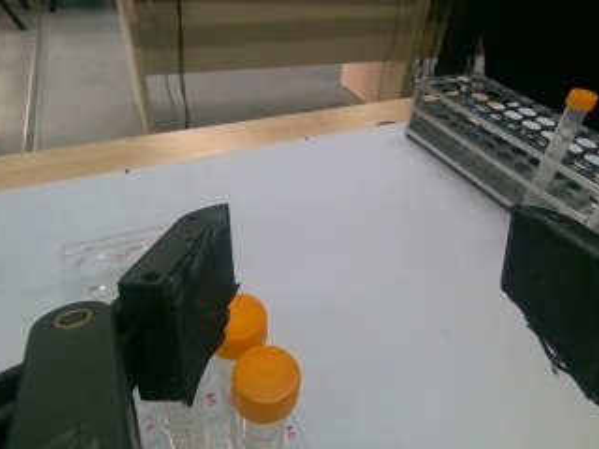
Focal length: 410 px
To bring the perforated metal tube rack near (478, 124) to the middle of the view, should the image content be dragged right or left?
Left.
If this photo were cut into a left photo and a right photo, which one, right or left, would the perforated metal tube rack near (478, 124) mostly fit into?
Right.
